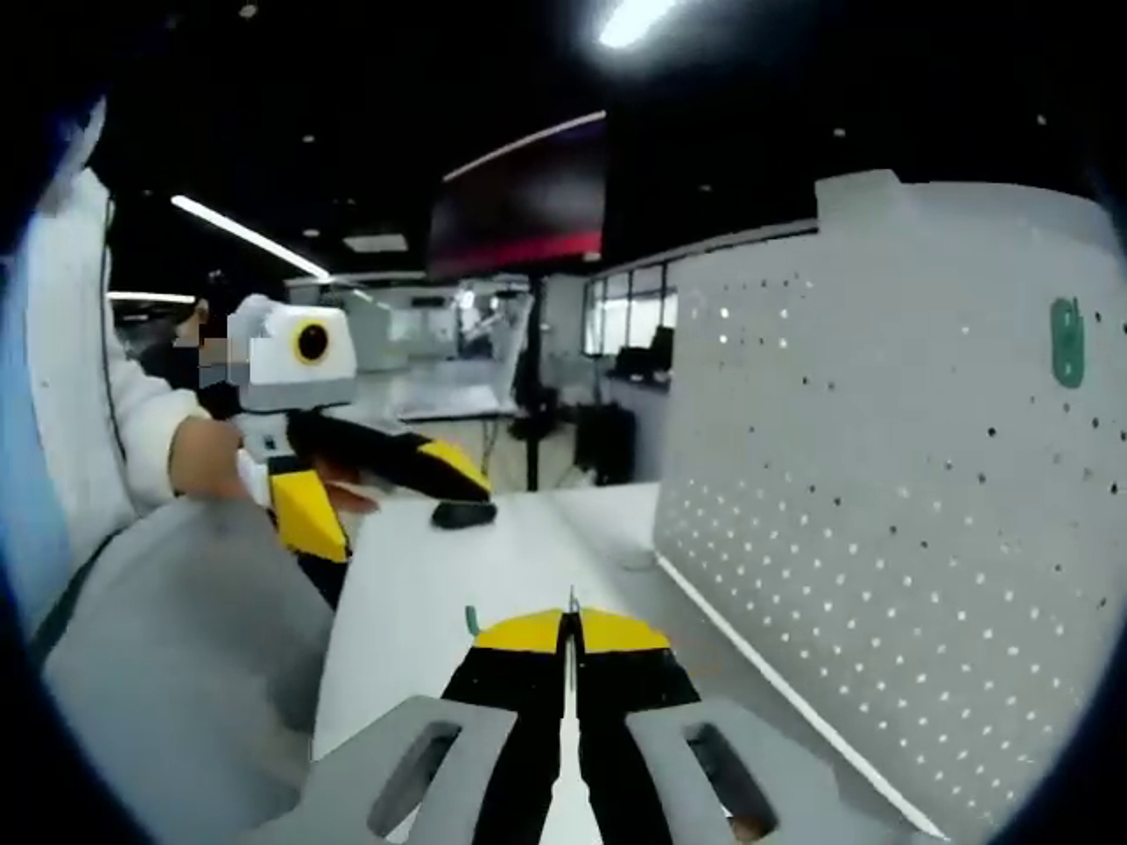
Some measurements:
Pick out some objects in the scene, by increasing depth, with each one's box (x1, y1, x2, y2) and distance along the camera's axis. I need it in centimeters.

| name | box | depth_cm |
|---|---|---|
| black computer mouse | [431, 502, 497, 530] | 50.7 |
| large black television | [428, 114, 606, 278] | 67.1 |
| ceiling light | [343, 234, 409, 254] | 404.6 |

